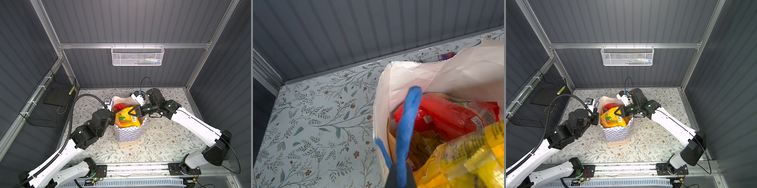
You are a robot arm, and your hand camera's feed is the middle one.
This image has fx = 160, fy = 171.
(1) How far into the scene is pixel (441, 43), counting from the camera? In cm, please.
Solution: 62.8 centimeters.
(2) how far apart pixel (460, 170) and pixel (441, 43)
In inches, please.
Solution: 23.3 inches.
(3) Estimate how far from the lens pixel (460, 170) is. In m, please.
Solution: 0.138 meters.
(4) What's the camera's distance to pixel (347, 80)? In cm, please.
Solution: 61.4 centimeters.
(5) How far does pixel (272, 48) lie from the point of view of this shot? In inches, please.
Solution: 23.9 inches.
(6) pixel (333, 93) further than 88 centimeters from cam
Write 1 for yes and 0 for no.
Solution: 0
